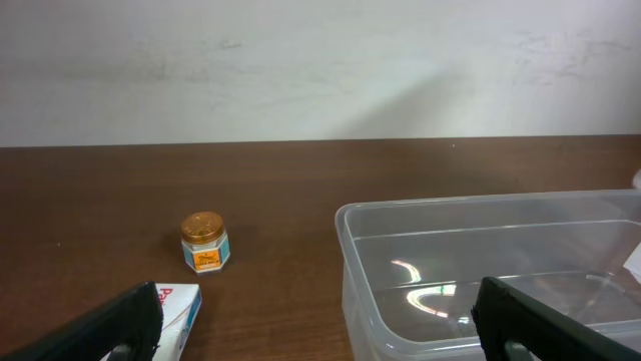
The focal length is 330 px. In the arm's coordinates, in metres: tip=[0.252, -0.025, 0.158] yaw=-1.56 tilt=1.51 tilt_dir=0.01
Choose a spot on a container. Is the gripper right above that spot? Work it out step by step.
Container: pixel (551, 241)
Where the gripper would land: below the picture
Gap right in the picture ≈ 0.242 m
Gap up in the picture ≈ 0.191 m
Picture right, in the arm's axes = (cos(yaw), sin(yaw)) = (cos(-1.56), sin(-1.56)) = (0.011, -1.000)
Picture up, in the arm's axes = (-sin(yaw), cos(yaw)) = (1.000, 0.011)
Move = gap right × picture right + gap up × picture up = 0.242 × (0.011, -1.000) + 0.191 × (1.000, 0.011) = (0.194, -0.240) m
Goal = tip + move = (0.252, -0.025) + (0.194, -0.240) = (0.446, -0.265) m
Length of the move = √(0.194² + (-0.240)²) = 0.309 m
Lined up (within 0.02 m)? 0.309 ≥ 0.02, so no
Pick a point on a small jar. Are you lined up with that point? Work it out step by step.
Small jar: pixel (205, 242)
Where the gripper would land: below the picture
Gap right in the picture ≈ -0.102 m
Gap up in the picture ≈ 0.171 m
Picture right, in the arm's axes = (cos(yaw), sin(yaw)) = (cos(-1.56), sin(-1.56)) = (0.011, -1.000)
Picture up, in the arm's axes = (-sin(yaw), cos(yaw)) = (1.000, 0.011)
Move = gap right × picture right + gap up × picture up = -0.102 × (0.011, -1.000) + 0.171 × (1.000, 0.011) = (0.170, 0.104) m
Goal = tip + move = (0.252, -0.025) + (0.170, 0.104) = (0.422, 0.079) m
Length of the move = √(0.170² + 0.104²) = 0.199 m
Lined up (within 0.02 m)? 0.199 ≥ 0.02, so no
